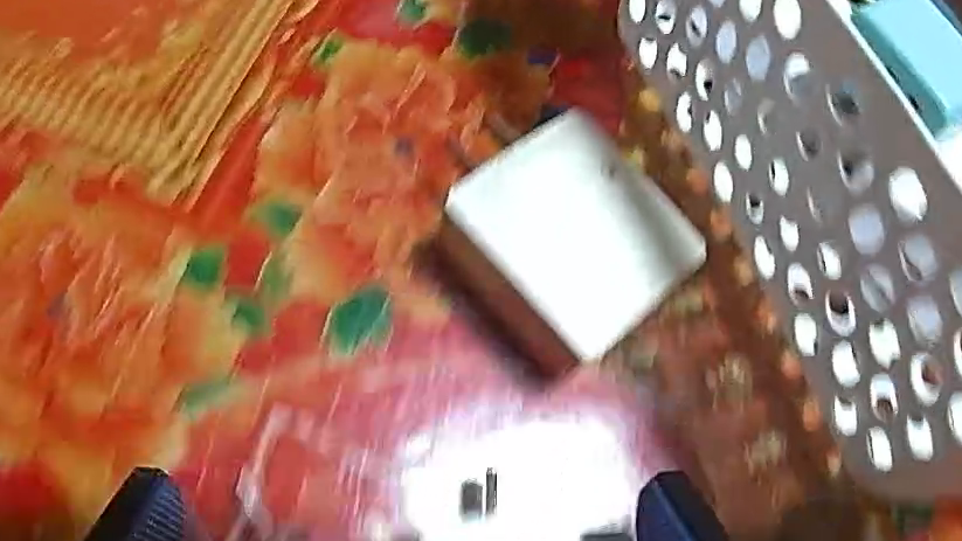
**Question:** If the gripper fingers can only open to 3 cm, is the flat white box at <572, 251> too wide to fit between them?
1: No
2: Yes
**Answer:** 2

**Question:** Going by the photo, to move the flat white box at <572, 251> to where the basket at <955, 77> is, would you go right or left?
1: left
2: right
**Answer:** 2

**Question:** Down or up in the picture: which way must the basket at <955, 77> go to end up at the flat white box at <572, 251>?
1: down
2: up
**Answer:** 1

